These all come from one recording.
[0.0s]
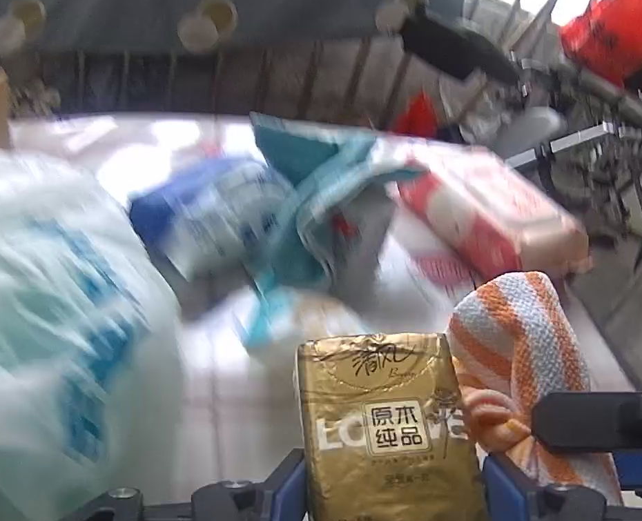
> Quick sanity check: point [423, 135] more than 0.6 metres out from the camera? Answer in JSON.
{"answer": true}
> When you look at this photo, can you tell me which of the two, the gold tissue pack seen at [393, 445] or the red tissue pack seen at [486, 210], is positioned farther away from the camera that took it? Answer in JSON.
{"answer": "red tissue pack"}
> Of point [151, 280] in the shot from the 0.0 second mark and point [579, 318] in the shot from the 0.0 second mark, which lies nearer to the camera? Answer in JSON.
{"answer": "point [151, 280] in the shot from the 0.0 second mark"}
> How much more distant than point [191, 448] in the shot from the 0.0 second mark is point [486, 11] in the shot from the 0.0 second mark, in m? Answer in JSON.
{"answer_m": 1.293}
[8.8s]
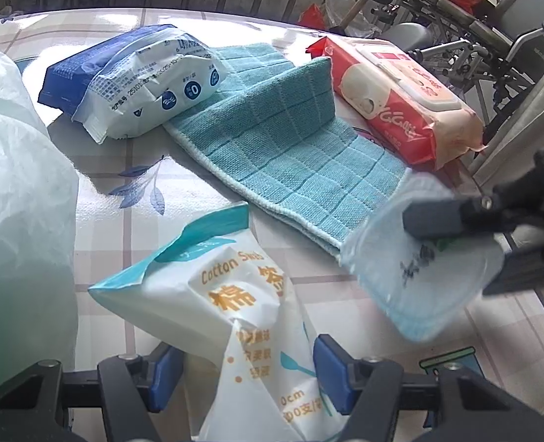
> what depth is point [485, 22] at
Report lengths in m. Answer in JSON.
{"answer_m": 1.185}
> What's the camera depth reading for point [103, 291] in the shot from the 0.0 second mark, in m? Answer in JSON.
{"answer_m": 0.172}
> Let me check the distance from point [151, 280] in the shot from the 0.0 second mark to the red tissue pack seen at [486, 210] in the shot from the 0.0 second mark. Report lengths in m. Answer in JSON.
{"answer_m": 0.309}
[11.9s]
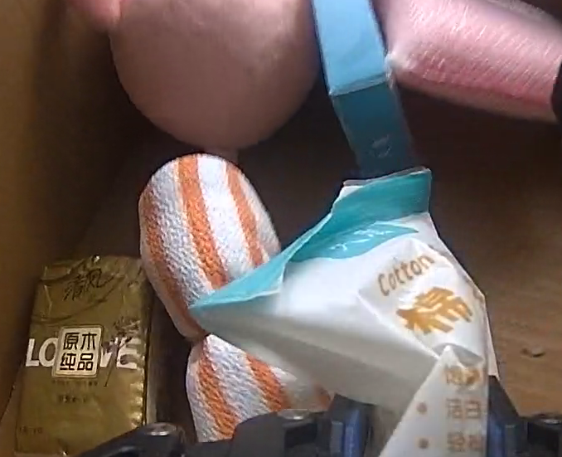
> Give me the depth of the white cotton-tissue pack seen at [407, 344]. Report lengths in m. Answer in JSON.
{"answer_m": 0.116}
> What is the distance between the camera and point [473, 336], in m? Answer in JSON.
{"answer_m": 0.122}
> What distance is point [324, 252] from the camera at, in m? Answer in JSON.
{"answer_m": 0.133}
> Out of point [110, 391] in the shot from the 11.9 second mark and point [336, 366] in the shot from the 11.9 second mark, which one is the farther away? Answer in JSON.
{"answer": "point [110, 391] in the shot from the 11.9 second mark"}
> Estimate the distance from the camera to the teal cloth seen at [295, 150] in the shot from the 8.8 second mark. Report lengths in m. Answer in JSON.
{"answer_m": 0.266}
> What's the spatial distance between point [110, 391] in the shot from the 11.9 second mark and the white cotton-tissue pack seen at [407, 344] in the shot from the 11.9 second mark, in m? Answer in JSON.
{"answer_m": 0.109}
